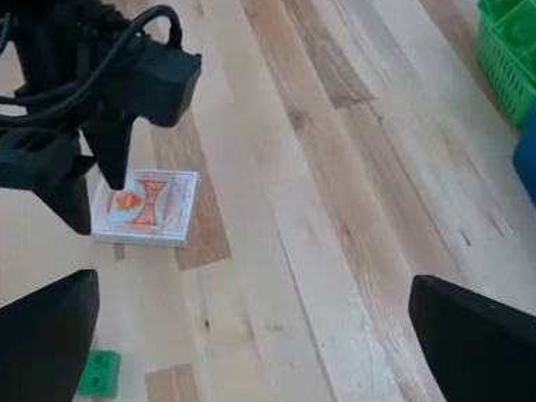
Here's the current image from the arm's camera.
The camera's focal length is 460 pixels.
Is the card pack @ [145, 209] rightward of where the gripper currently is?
No.
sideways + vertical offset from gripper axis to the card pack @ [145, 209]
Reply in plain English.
Aligning the claw with the card pack @ [145, 209] in the tool frame takes 2.7 in to the left and 3.3 in down.
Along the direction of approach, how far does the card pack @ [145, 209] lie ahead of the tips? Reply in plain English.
Along the gripper's pointing direction, the card pack @ [145, 209] lies ahead of the fingertips by 10.9 in.
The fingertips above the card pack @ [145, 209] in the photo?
No.
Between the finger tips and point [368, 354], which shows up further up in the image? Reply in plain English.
In the image, the finger tips appear further up.
